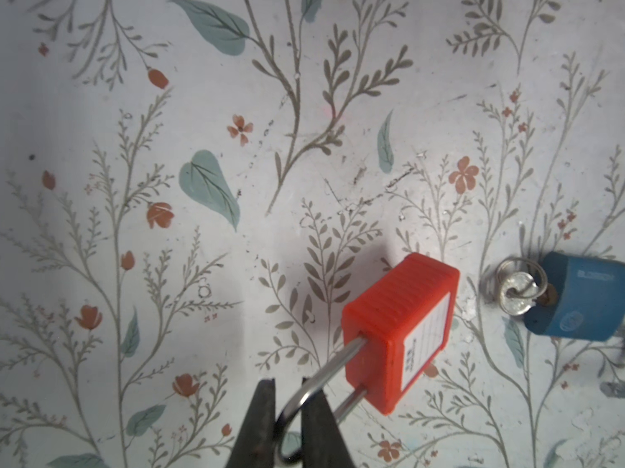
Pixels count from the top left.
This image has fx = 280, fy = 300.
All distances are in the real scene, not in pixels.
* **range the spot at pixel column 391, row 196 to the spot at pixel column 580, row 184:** 4 inches
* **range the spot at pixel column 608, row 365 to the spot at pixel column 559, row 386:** 1 inch
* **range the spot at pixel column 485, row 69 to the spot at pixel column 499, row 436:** 7 inches
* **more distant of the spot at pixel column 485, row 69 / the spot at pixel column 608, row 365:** the spot at pixel column 608, row 365
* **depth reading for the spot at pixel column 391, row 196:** 5 inches
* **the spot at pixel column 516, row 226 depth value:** 6 inches
